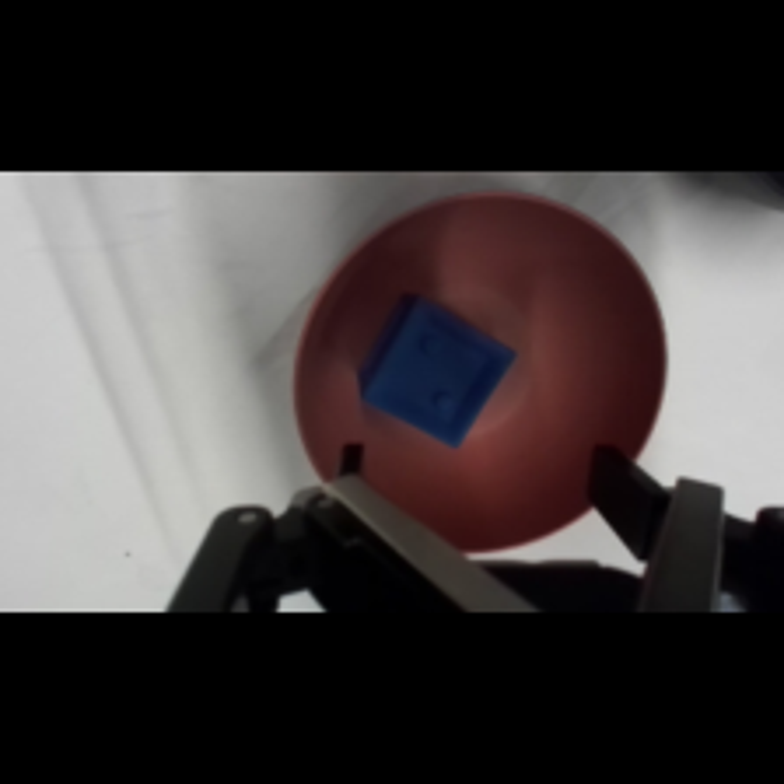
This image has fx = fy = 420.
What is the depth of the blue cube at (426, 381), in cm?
21.2
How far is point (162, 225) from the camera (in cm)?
22.4
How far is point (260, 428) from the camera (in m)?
0.261
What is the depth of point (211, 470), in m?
0.268
